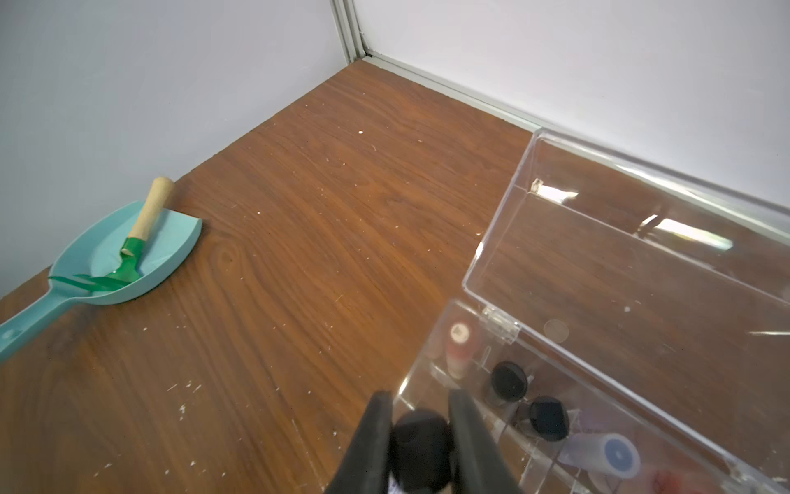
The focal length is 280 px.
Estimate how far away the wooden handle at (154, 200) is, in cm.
37.2
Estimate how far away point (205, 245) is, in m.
0.35
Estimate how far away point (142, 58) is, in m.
0.35
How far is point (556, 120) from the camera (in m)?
0.38
